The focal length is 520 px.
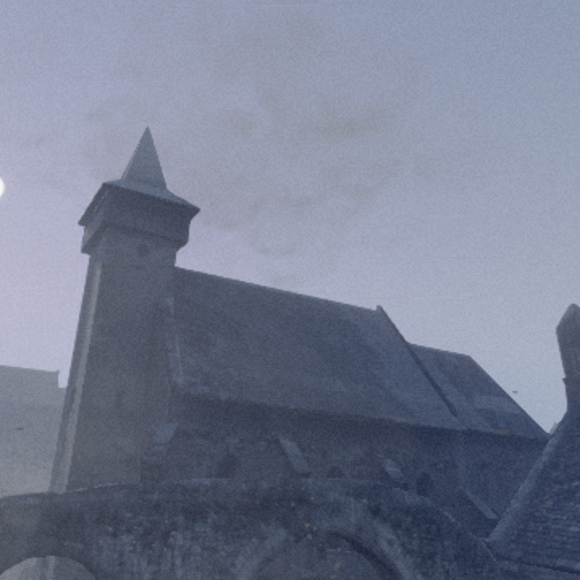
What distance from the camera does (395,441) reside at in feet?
72.3

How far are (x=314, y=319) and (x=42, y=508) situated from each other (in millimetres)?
16091

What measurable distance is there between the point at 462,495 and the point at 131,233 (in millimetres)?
17024

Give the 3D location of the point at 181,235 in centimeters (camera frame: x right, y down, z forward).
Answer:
(-478, -236, 2182)

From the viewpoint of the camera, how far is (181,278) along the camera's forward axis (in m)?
22.8

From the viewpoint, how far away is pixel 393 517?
15405 millimetres

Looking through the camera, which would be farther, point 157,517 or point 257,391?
point 257,391

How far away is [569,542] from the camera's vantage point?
19705mm

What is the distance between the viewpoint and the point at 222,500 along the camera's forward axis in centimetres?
1322

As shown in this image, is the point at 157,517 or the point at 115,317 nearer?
the point at 157,517

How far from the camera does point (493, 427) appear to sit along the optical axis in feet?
84.4

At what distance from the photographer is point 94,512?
38.3 ft

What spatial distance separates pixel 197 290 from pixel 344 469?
920 centimetres

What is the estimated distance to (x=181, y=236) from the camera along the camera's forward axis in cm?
2179

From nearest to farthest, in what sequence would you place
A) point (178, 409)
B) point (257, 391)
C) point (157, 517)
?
point (157, 517), point (178, 409), point (257, 391)

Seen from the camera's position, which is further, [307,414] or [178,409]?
[307,414]

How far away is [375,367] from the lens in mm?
24633

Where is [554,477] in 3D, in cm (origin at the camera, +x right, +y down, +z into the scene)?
(994, 713, 2264)

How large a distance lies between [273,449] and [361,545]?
492cm

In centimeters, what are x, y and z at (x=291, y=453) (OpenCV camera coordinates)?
(-12, 554, 1851)

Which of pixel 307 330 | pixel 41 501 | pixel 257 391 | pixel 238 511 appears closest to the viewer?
pixel 41 501

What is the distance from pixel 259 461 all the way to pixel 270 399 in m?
2.07

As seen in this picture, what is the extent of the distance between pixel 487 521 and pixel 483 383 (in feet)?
29.6
